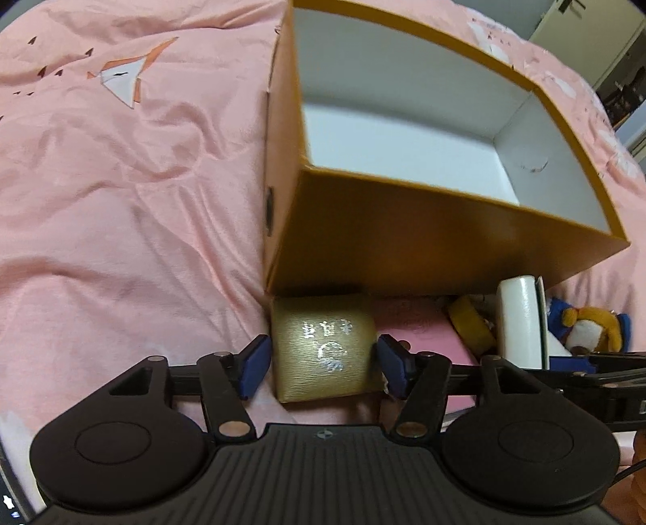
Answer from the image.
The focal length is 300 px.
Operator: Estimate depth: pixel (208, 68). Report lengths in cm.
Robot: Approximately 23.4 centimetres
Operator: Is a small gold box in the frame?
Robot: Yes
Operator: Point to the large orange box, then give the depth in cm.
Robot: (444, 225), 11.5 centimetres
Operator: Guess how far pixel (513, 401) is from the lens. Report lengths in cm.
Robot: Approximately 6.1 centimetres
